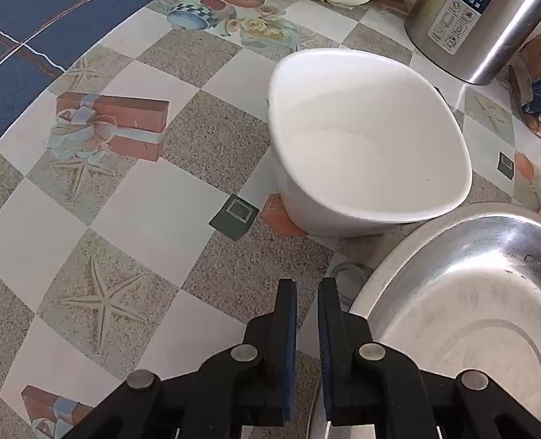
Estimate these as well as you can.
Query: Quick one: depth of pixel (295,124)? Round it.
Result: about 21 cm
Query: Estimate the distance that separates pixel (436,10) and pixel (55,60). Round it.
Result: about 36 cm
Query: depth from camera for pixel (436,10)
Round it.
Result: about 26 cm
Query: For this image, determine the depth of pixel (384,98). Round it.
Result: about 19 cm
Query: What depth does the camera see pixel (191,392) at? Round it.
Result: about 7 cm
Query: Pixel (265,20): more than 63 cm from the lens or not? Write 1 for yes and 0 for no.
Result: 0
